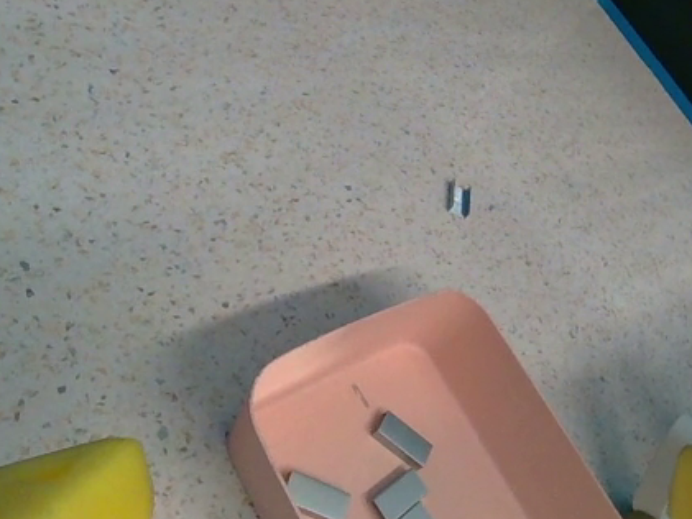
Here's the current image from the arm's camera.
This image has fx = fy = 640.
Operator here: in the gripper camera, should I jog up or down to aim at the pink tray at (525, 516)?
Down
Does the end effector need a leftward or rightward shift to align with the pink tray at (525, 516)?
Right
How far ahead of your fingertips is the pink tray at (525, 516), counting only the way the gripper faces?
14.4 centimetres
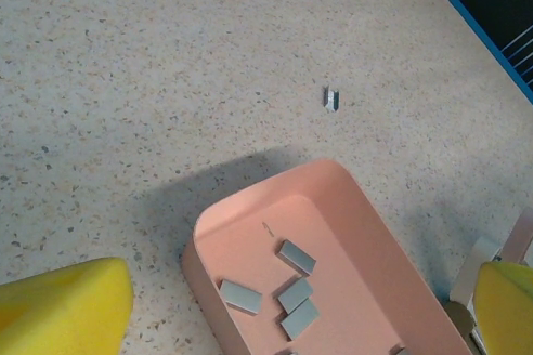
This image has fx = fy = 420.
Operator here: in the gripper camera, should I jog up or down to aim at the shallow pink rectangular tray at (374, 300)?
Down
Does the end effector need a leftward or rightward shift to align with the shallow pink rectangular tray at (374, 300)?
Right
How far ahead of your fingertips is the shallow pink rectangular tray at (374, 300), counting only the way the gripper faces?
14.8 centimetres
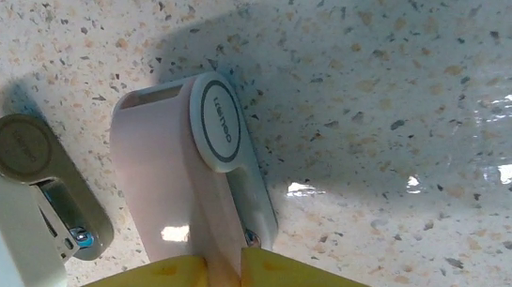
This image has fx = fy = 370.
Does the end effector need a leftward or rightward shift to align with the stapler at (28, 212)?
Left
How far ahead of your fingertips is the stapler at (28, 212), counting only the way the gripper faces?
3.3 centimetres
